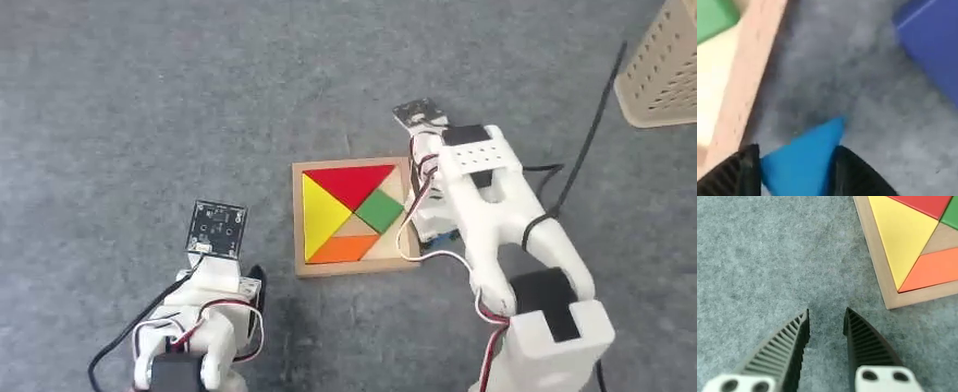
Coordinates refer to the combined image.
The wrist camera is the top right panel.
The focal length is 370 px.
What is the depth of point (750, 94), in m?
0.112
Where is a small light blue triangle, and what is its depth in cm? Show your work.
Pixel: (800, 177)
Endpoints: (760, 169), (828, 185)
Span in the image = √((828 - 760)² + (185 - 169)²) = 70 px
True span ≈ 2.2 cm
Depth = focal length · true span / span in the image = 370 · 2.2 / 70 = 11.6 cm
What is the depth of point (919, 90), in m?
0.121
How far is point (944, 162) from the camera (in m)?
0.135
